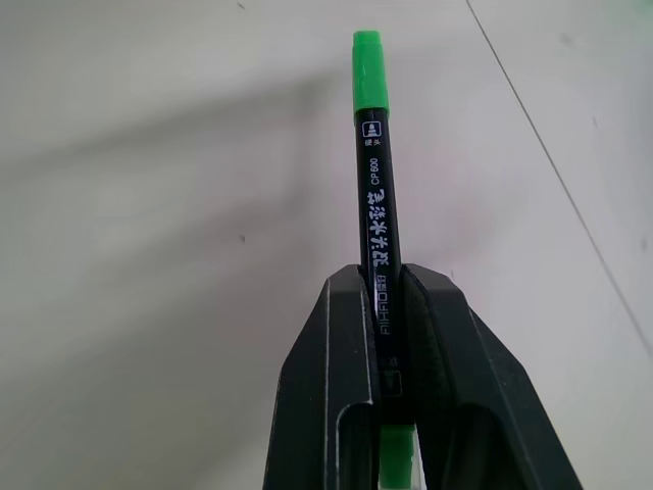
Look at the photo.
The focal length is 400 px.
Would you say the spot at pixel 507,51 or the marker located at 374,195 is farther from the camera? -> The spot at pixel 507,51
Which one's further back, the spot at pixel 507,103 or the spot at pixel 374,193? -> The spot at pixel 507,103
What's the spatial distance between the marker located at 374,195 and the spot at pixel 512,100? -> Roughly 16.8 centimetres
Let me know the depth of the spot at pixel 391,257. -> Roughly 9.1 centimetres
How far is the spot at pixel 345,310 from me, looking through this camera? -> Roughly 7.1 centimetres
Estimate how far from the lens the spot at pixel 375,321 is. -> Roughly 8.5 centimetres
